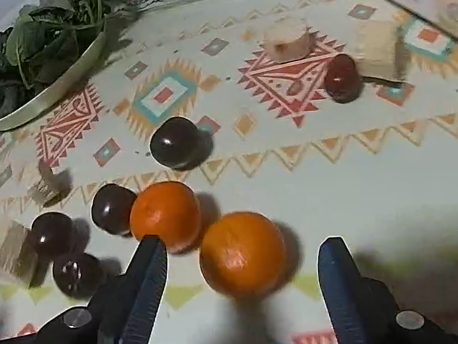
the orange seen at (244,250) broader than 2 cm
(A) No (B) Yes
B
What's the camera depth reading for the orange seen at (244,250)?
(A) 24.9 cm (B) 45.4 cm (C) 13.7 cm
C
